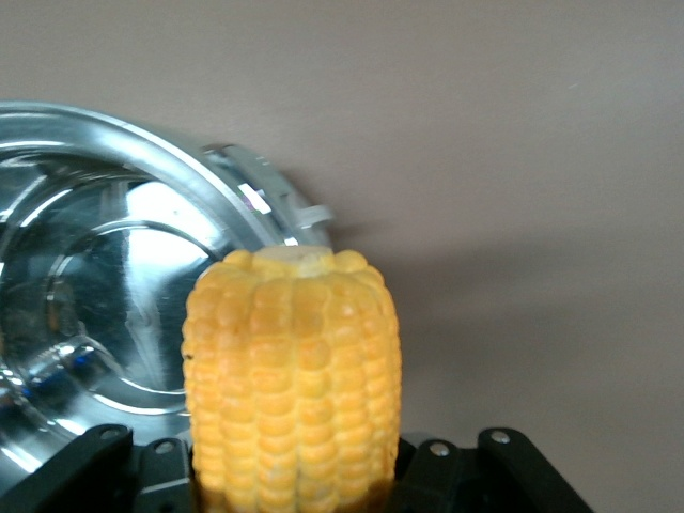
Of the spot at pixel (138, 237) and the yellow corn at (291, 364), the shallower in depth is the yellow corn at (291, 364).
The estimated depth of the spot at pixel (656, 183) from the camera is 304 millimetres.
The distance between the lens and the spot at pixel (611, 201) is 306 millimetres.
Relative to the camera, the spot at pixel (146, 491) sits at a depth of 93 millimetres.
